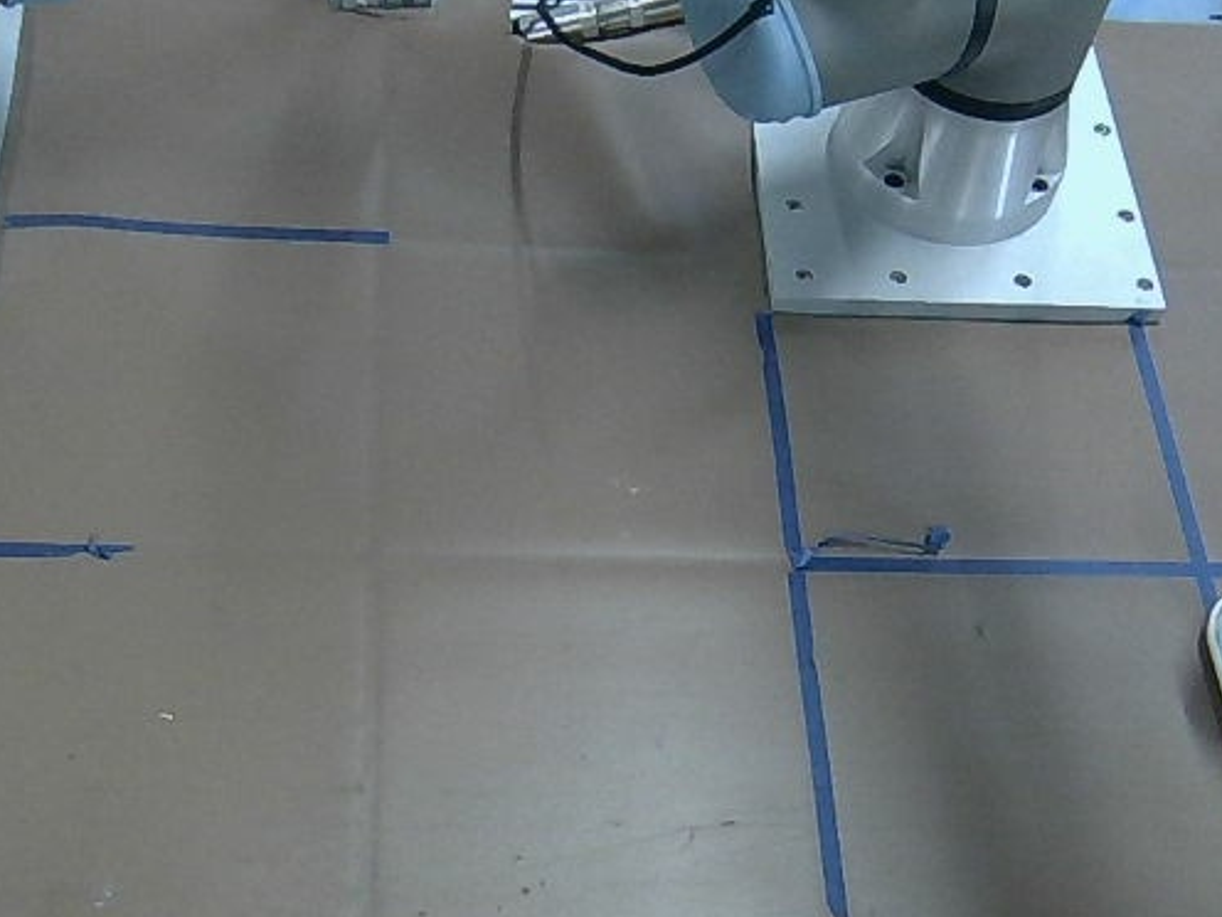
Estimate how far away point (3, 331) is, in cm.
104.0
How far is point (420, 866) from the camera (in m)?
0.88
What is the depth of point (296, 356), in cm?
103.9
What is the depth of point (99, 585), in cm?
95.3
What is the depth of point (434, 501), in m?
0.99
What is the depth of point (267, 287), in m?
1.06
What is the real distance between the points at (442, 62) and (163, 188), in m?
0.21
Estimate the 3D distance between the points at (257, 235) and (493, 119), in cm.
18.3
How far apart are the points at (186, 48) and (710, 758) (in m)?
0.63
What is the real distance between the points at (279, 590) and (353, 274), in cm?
24.4
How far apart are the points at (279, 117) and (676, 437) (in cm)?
36.2
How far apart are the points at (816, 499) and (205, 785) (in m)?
0.39
